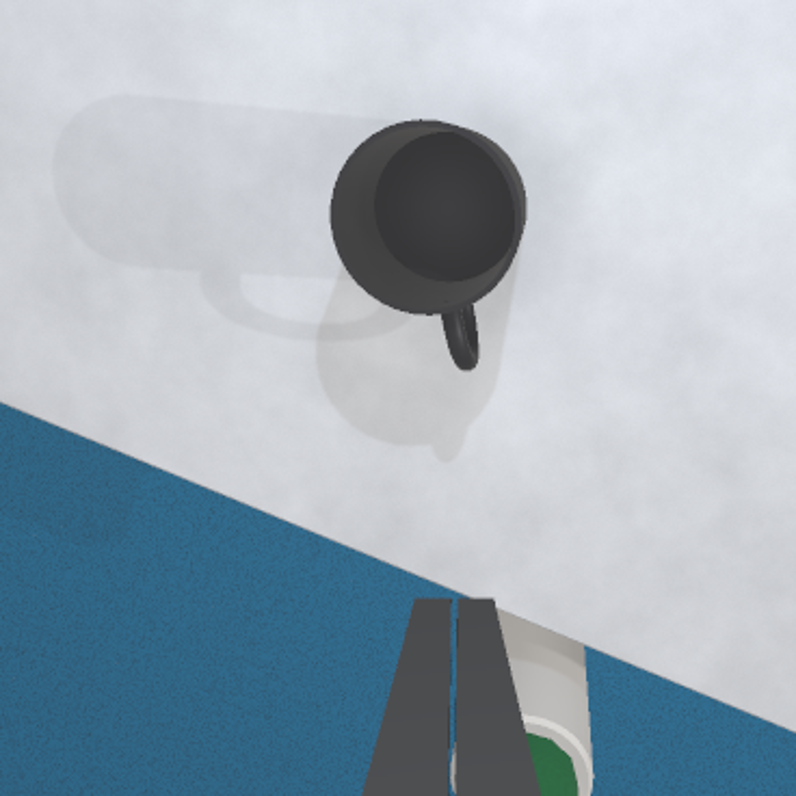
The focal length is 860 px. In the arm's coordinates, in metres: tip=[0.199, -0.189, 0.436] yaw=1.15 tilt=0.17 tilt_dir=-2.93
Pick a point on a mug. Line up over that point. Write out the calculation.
Mug: at (429, 223)
Spot straight below the gripper: (522, 290)
Offset right in the image ≈ -0.052 m
Offset up in the image ≈ 0.035 m
Image right, in the arm's axes = (cos(yaw), sin(yaw)) = (cos(1.15), sin(1.15)) = (0.408, 0.913)
Image up, in the arm's axes = (-sin(yaw), cos(yaw)) = (-0.913, 0.408)
Move = offset right × image right + offset up × image up = -0.052 × (0.408, 0.913) + 0.035 × (-0.913, 0.408) = (-0.053, -0.033) m
Target = tip + move = (0.199, -0.189) + (-0.053, -0.033) = (0.146, -0.222) m
Length of the move = √((-0.053)² + (-0.033)²) = 0.062 m
Already lined up (within 0.02 m)? 0.062 ≥ 0.02, so no
